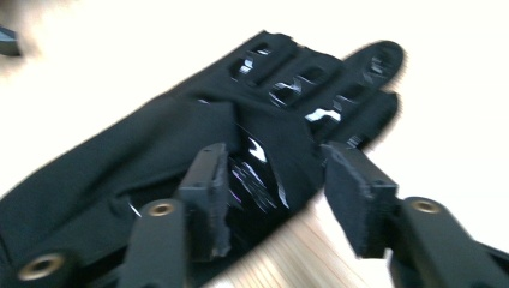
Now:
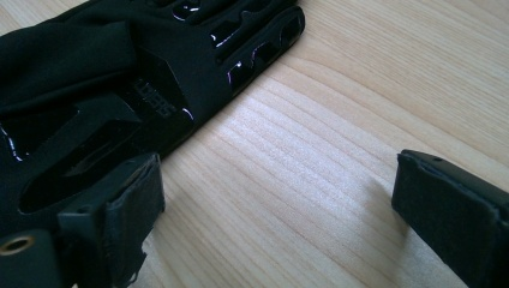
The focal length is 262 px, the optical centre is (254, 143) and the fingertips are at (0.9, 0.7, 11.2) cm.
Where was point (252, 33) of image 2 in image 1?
[347, 121]
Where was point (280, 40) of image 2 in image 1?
[374, 129]
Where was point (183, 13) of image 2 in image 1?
[280, 94]
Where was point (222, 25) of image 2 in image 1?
[318, 112]
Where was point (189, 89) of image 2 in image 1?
[285, 176]
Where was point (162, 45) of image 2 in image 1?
[262, 129]
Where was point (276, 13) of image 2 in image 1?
[372, 100]
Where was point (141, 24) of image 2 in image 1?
[243, 106]
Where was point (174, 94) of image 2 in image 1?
[272, 180]
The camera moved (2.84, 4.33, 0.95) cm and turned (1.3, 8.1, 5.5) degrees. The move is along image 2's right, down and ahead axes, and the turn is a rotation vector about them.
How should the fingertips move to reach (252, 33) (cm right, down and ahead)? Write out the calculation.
In image 1: (347, 121)
Lens distortion: small
Corrected for the turn = (347, 121) rotated by (-1.3, -8.1, -5.5) degrees = (305, 121)
Shift in y = 121 − 33 = 88 px
Pixels from centre = 121 − 143 = -22 px
Depth = (focal length × move down − pixels from centre × move ahead) / shift = (262 × 4.33 − (-22) × 0.95) / 88 = (1134.46 − (-20.9)) / 88 = 1155.36 / 88 = 13.1 cm
Right of the camera = (x − centre x) × depth / focal length = (252 − 254) × 13.1 / 262 = -0.1 cm
Down from the camera = (y − centre y) × depth / focal length = (33 − 143) × 13.1 / 262 = -5.5 cm
Offset = (right, down, depth) − fingertips = (-0.1, -5.5, 13.1) − (0.9, 0.7, 11.2) = (-1.0, -6.2, 1.9) cm
Between the fingers? no
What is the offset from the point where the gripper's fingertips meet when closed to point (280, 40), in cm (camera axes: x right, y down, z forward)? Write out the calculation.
In image 1: (374, 129)
Lens distortion: small
Corrected for the turn = (374, 129) rotated by (-1.3, -8.1, -5.5) degrees = (330, 126)
Shift in y = 126 − 40 = 86 px
Pixels from centre = 126 − 143 = -17 px
Depth = (focal length × move down − pixels from centre × move ahead) / shift = (262 × 4.33 − (-17) × 0.95) / 86 = (1134.46 − (-16.15)) / 86 = 1150.61 / 86 = 13.4 cm
Right of the camera = (x − centre x) × depth / focal length = (280 − 254) × 13.4 / 262 = 1.3 cm
Down from the camera = (y − centre y) × depth / focal length = (40 − 143) × 13.4 / 262 = -5.3 cm
Offset = (right, down, depth) − fingertips = (1.3, -5.3, 13.4) − (0.9, 0.7, 11.2) = (0.4, -6.0, 2.2) cm
Between the fingers? no
